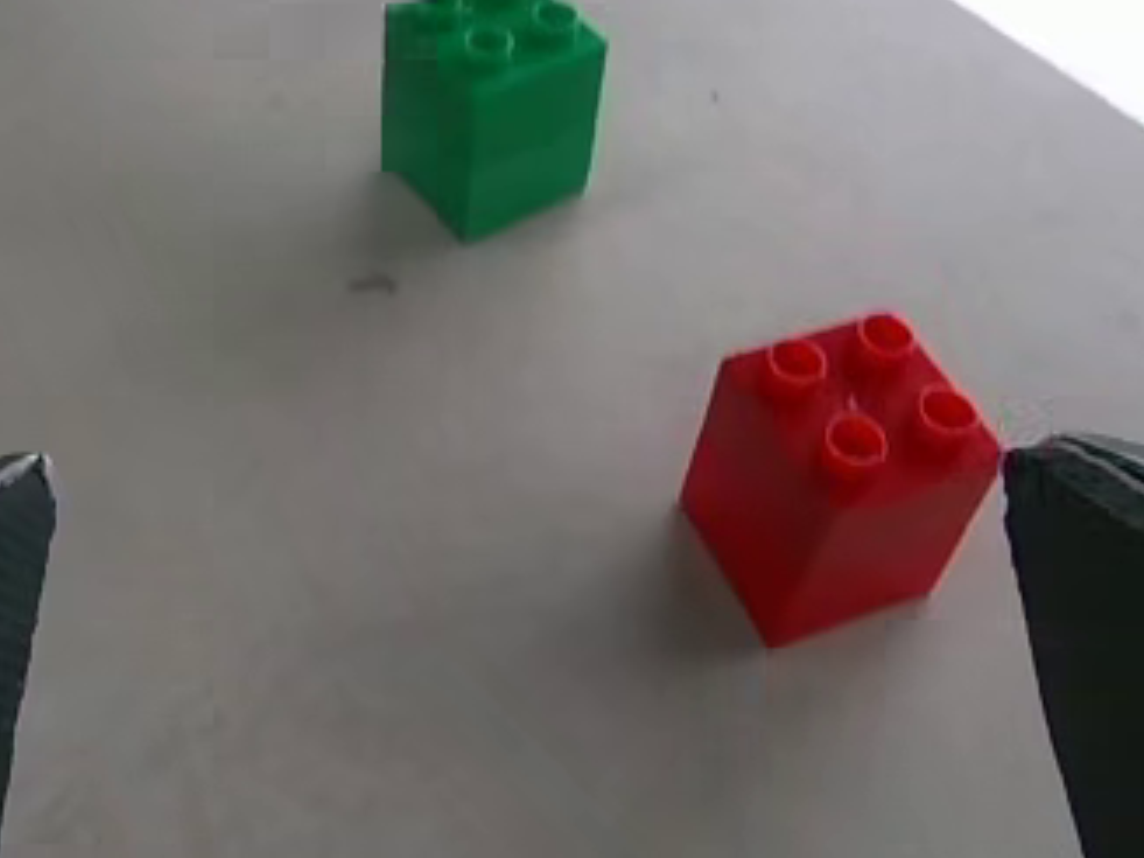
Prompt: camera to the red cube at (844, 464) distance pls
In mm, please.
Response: 190 mm

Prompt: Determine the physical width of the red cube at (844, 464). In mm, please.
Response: 48 mm

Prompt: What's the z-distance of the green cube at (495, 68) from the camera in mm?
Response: 249 mm

